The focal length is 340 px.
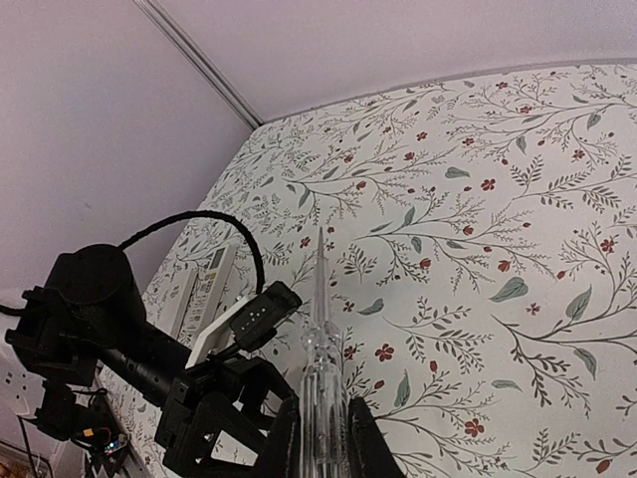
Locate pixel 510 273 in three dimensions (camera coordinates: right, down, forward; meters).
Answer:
(0.161, 0.031, 0.257)

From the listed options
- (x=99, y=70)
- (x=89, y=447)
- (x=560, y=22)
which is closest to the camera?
(x=560, y=22)

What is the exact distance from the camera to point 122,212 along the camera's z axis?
65.6 centimetres

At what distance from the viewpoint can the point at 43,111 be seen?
19.65 inches

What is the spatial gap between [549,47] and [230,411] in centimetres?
57.8

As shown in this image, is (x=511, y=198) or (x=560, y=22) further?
(x=560, y=22)

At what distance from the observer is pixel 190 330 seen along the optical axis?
471 mm

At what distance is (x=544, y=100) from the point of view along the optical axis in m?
0.339

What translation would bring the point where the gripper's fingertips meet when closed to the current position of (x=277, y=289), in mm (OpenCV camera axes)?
(-32, -16, 143)

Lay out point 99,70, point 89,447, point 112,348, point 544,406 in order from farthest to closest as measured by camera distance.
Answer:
point 99,70, point 89,447, point 112,348, point 544,406

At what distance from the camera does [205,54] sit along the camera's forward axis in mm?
721

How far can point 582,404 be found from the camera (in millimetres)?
164

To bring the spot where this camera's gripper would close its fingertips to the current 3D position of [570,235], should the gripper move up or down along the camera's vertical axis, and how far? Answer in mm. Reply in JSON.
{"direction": "up", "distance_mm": 54}

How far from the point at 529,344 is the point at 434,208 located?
17.7 cm

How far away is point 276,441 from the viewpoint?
6.7cm

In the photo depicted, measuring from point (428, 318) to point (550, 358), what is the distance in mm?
113

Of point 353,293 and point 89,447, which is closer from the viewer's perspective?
point 353,293

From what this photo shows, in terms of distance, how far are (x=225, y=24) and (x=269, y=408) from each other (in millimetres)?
718

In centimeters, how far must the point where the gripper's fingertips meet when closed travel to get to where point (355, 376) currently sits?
20.7

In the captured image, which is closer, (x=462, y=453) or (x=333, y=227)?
(x=462, y=453)

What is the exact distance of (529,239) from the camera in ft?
0.863

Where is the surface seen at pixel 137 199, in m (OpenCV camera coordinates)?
(-0.405, -0.083, 0.679)

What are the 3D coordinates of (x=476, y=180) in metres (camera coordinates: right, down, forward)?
(0.168, -0.061, 0.336)

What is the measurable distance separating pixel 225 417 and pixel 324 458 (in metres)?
0.142

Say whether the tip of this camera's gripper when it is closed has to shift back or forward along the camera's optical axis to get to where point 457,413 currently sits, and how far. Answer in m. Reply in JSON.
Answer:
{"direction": "forward", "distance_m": 0.123}

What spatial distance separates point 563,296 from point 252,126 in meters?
0.837

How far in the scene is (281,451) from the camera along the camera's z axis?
0.210 feet
